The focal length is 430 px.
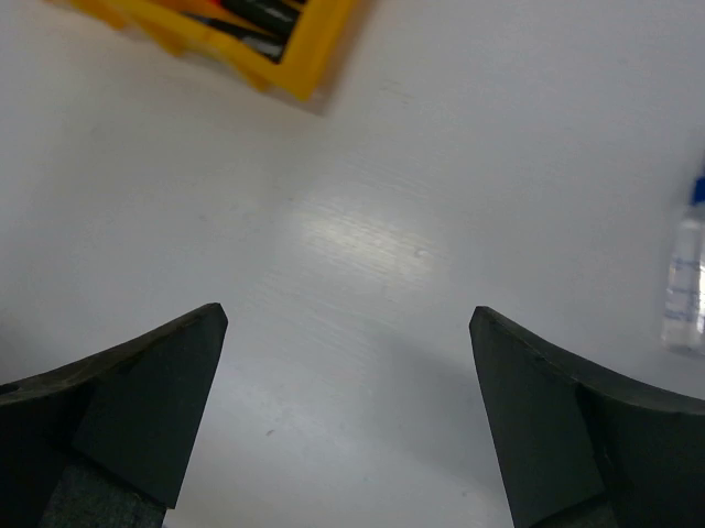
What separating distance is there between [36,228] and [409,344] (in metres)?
0.353

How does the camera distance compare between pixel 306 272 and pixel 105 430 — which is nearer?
pixel 105 430

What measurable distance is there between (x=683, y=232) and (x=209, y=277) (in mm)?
337

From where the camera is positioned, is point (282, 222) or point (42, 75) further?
point (42, 75)

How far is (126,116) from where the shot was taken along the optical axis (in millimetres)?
378

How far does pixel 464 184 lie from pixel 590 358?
0.469 feet

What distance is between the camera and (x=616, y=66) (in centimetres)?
29.0

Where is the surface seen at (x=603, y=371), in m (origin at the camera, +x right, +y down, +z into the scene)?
(0.050, 0.023, 0.089)

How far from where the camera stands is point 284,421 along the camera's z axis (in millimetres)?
323

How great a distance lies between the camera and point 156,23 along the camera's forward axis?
11.28 inches

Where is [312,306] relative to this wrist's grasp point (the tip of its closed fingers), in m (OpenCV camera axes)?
(-0.031, 0.015, 0.176)

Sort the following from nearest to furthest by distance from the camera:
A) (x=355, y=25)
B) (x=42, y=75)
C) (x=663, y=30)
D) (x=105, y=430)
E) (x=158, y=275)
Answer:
(x=105, y=430), (x=663, y=30), (x=355, y=25), (x=158, y=275), (x=42, y=75)

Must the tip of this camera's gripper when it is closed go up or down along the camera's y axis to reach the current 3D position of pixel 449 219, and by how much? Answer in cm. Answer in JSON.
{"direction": "up", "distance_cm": 4.8}

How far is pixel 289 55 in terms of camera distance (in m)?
0.295

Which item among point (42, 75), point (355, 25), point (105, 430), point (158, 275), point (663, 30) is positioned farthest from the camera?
point (42, 75)

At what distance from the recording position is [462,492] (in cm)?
29.0

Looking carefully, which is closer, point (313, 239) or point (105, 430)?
point (105, 430)

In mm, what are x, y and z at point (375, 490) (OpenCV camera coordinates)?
(9, 162, 303)

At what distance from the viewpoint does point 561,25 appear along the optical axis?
0.984ft

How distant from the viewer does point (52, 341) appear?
14.84 inches

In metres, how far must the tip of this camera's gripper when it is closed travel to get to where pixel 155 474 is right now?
0.072

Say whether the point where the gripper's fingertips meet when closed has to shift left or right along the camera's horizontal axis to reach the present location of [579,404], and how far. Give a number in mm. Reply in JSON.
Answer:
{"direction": "right", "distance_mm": 44}

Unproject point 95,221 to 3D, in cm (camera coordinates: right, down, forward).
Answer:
(-23.4, -3.5, 37.6)

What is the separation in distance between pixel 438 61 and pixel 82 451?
12.63 inches

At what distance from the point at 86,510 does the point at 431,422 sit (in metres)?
0.250

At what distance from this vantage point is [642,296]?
275 mm

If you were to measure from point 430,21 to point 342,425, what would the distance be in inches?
12.07
